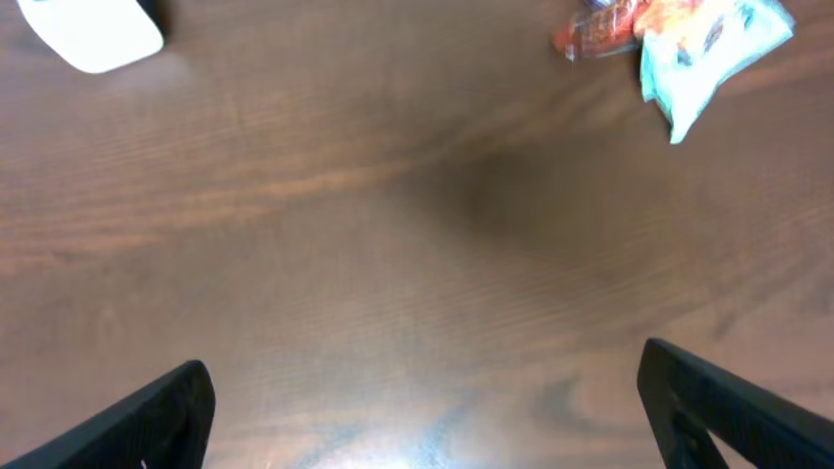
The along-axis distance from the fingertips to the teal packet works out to 260 millimeters.
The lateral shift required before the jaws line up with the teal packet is 199 millimeters to the right.
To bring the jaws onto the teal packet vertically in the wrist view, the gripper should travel 50 millimeters up.
